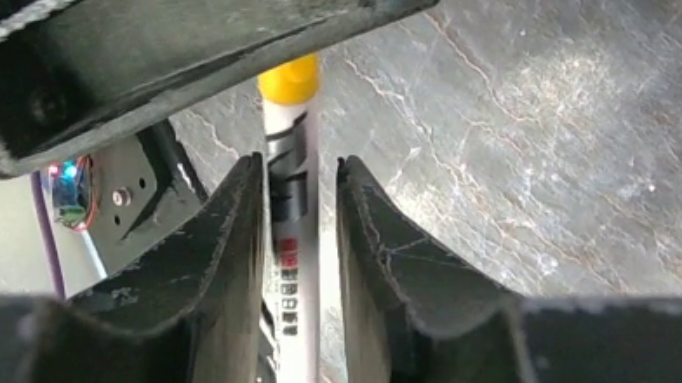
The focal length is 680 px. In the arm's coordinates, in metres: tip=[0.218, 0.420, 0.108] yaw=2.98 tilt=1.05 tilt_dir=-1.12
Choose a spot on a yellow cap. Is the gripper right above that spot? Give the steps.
Yellow cap: pixel (291, 84)
Where the gripper would land: (509, 131)
Error right in the image ≈ 0.022 m (as if seen from straight overhead; perspective puts the point's pixel left of the landing spot)
Error up in the image ≈ 0.023 m
Image right, in the arm's axes = (cos(yaw), sin(yaw)) = (cos(2.98), sin(2.98)) = (-0.987, 0.161)
Image up, in the arm's axes = (-sin(yaw), cos(yaw)) = (-0.161, -0.987)
Move = error right × image right + error up × image up = 0.022 × (-0.987, 0.161) + 0.023 × (-0.161, -0.987) = (-0.025, -0.019) m
Target = tip + move = (0.218, 0.420) + (-0.025, -0.019) = (0.193, 0.401) m
Distance to move = √((-0.025)² + (-0.019)²) = 0.031 m
Lined up (within 0.02 m)? 0.031 ≥ 0.02, so no
